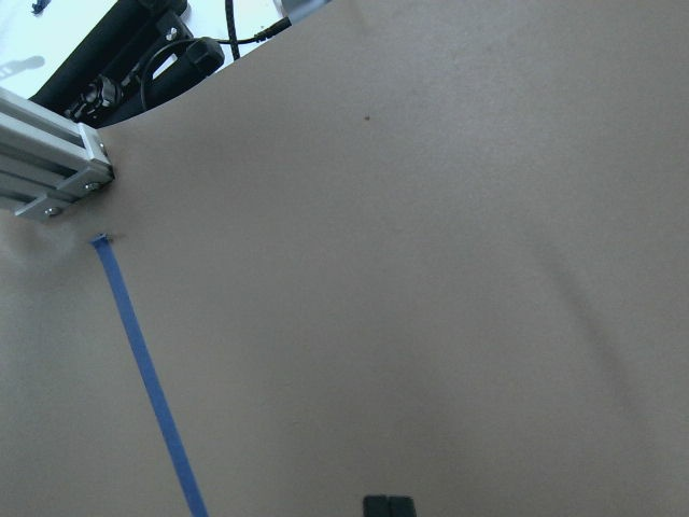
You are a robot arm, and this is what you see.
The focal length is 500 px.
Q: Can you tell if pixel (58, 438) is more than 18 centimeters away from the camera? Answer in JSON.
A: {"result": true}
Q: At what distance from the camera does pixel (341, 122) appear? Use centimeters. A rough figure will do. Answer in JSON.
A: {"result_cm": 29}
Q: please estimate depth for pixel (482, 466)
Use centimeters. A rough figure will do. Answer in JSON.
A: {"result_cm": 25}
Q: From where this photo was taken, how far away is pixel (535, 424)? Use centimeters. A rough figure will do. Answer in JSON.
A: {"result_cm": 25}
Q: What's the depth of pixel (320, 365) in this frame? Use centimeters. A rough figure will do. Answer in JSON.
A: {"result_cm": 28}
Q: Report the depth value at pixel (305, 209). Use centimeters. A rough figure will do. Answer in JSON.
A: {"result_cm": 29}
